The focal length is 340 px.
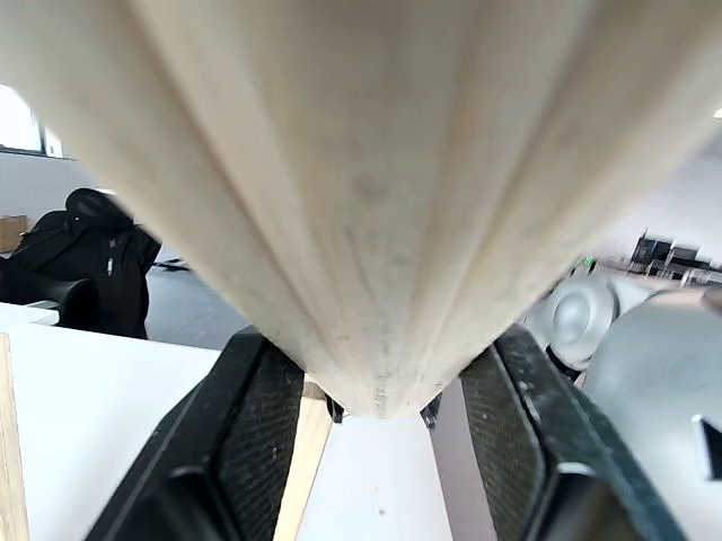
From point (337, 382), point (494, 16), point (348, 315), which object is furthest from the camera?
point (337, 382)

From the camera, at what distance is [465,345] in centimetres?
6.7

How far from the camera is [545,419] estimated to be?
55mm

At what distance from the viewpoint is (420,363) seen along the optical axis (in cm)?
7.0

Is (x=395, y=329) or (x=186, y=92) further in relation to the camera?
(x=395, y=329)

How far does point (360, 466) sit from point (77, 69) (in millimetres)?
510

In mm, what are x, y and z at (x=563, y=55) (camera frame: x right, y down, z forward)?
(17, -21, 31)

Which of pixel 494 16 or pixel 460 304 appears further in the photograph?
pixel 460 304

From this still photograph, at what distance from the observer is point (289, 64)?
30 mm

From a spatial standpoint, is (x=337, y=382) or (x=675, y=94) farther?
(x=337, y=382)

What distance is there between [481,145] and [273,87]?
0.83 inches

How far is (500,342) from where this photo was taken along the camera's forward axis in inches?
2.77

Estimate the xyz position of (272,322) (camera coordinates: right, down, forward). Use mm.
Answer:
(-18, 5, 61)

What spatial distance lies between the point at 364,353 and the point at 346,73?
47 mm

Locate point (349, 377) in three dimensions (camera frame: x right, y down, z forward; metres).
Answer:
(-0.005, 0.019, 0.078)

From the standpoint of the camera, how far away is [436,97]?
32 mm

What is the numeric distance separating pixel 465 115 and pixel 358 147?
0.43 inches

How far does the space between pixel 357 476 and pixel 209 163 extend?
19.23 inches

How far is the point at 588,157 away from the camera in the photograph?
38mm

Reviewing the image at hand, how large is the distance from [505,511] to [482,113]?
0.068 meters

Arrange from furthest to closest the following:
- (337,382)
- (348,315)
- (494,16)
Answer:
(337,382) → (348,315) → (494,16)

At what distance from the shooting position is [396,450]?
51.0cm

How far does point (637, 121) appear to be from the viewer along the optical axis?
0.115 feet
